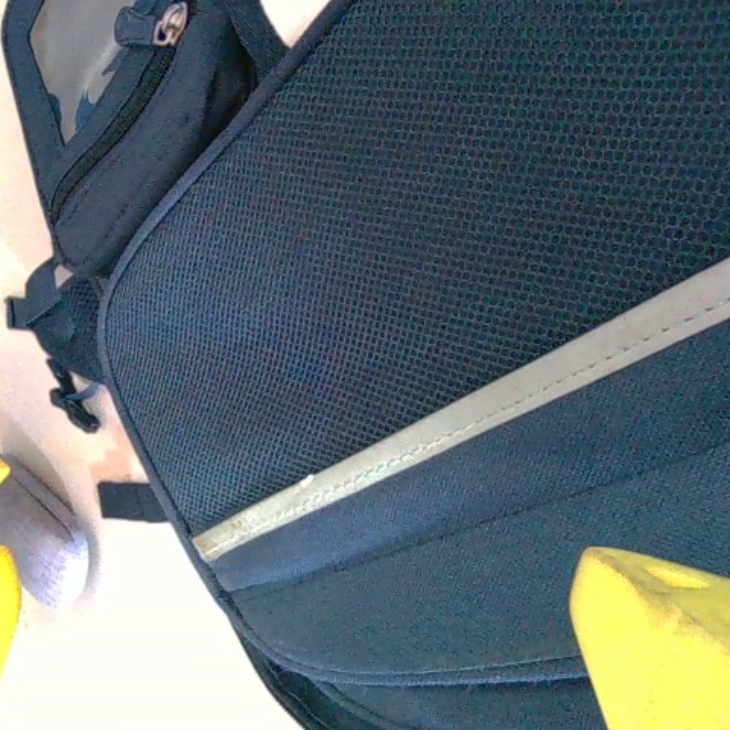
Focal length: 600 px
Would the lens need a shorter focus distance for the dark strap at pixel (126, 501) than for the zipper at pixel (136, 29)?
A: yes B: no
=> B
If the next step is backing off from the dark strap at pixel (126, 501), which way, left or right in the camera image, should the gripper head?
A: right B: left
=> A
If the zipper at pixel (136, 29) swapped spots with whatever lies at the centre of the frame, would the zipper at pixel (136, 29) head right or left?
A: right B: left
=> A
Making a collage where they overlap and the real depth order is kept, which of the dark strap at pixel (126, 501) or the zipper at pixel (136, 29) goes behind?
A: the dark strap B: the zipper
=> A
